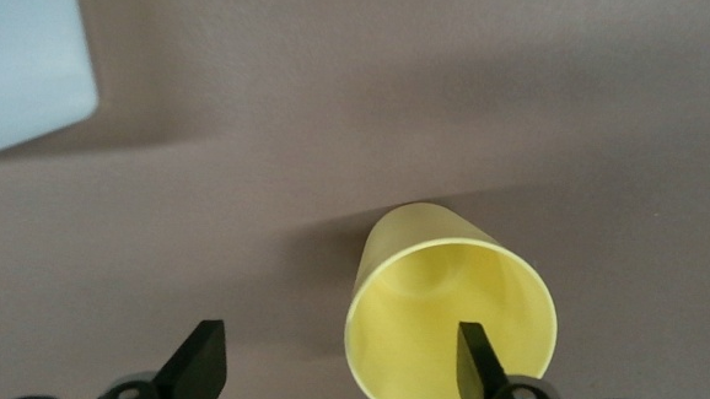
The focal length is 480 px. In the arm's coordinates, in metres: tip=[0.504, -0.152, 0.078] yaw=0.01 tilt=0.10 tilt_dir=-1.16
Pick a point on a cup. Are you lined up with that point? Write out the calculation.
Cup: at (433, 273)
Where the gripper would land: (340, 344)
Gap right in the image: about 0.047 m
Gap up in the image: about -0.004 m
Image right, in the arm's axes = (cos(yaw), sin(yaw)) = (cos(0.01), sin(0.01)) = (1.000, 0.010)
Image up, in the arm's axes = (-sin(yaw), cos(yaw)) = (-0.010, 1.000)
Move = gap right * image right + gap up * image up = 0.047 * (1.000, 0.010) + (-0.004) * (-0.010, 1.000) = (0.047, -0.004) m
Target = tip + move = (0.504, -0.152) + (0.047, -0.004) = (0.551, -0.156) m
Distance to move = sqrt(0.047^2 + (-0.004)^2) = 0.047 m
Lined up (within 0.02 m)? 0.047 >= 0.02, so no
